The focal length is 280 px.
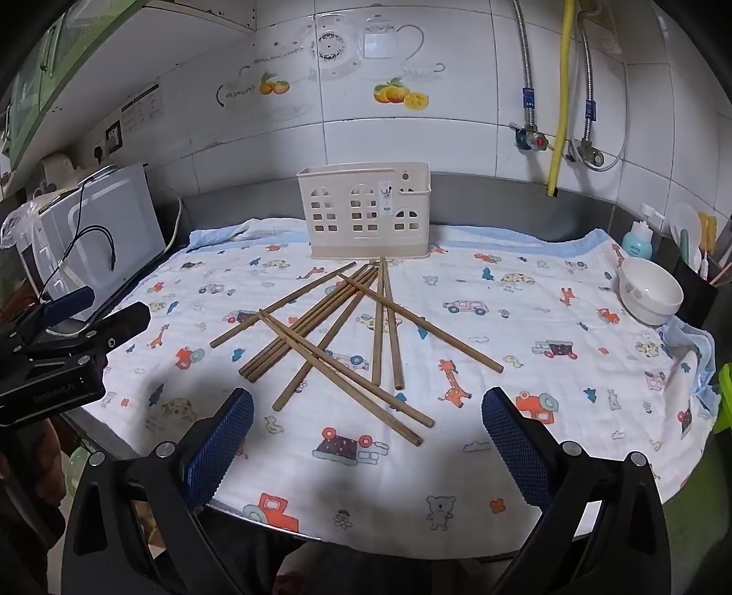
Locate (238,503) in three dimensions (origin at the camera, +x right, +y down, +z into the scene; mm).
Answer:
(-93, 141, 157)

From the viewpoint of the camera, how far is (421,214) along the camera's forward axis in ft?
1.276

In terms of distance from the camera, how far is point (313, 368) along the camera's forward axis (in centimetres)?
26.7

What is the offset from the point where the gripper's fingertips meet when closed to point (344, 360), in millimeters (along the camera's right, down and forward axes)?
(-21, 12, 144)

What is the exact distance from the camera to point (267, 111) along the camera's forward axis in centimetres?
43.3

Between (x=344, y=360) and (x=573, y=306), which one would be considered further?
(x=573, y=306)

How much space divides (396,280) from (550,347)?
0.710 feet

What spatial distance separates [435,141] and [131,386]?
611 mm

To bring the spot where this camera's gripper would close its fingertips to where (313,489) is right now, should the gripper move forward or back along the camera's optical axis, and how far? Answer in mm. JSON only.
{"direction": "forward", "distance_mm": 41}

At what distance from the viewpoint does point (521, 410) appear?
0.206m

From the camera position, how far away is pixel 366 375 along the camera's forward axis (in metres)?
0.256

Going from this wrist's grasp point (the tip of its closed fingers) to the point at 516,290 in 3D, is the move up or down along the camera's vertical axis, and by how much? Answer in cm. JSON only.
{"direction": "up", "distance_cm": 6.5}

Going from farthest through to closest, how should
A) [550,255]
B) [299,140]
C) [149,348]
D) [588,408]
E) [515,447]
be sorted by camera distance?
[299,140] > [550,255] > [149,348] > [588,408] > [515,447]

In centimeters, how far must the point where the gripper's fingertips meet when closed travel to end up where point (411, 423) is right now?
10.6

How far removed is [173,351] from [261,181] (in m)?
0.404

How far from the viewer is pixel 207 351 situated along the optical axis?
291 mm

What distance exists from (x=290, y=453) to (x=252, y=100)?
60.5cm

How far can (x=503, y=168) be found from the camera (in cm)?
44.8

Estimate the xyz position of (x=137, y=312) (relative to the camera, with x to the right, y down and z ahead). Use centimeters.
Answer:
(-13.8, 0.1, 13.0)

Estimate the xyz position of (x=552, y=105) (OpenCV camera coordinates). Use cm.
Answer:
(35.8, -39.2, 33.7)

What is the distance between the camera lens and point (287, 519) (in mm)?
149

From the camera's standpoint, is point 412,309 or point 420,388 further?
point 412,309

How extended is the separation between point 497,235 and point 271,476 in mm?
529

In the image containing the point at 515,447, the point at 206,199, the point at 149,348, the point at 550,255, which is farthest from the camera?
the point at 206,199

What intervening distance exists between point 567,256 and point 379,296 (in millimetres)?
377

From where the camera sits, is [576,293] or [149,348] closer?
[149,348]

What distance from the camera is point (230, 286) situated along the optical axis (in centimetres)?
40.1
